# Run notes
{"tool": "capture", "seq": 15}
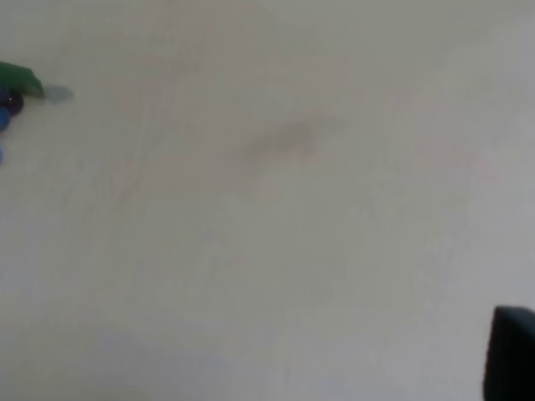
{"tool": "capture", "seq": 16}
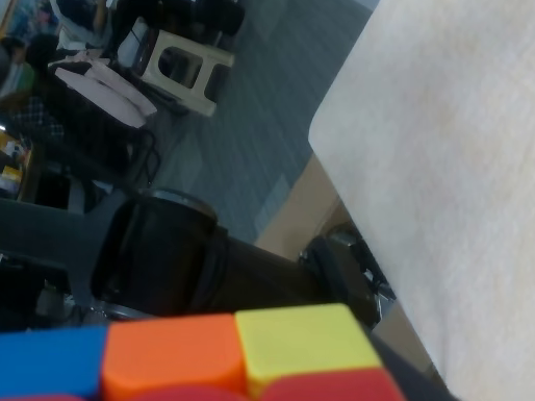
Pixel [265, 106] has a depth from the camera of 246.0 cm.
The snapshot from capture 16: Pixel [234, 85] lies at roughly 289.4 cm from the camera.
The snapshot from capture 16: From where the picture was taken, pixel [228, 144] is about 273.4 cm away.
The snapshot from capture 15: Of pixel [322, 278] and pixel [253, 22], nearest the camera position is pixel [322, 278].
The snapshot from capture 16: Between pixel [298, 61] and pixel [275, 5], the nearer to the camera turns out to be pixel [298, 61].
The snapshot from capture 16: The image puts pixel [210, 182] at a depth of 276.6 cm.
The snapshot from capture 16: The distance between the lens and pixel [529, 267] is 34.7 cm.
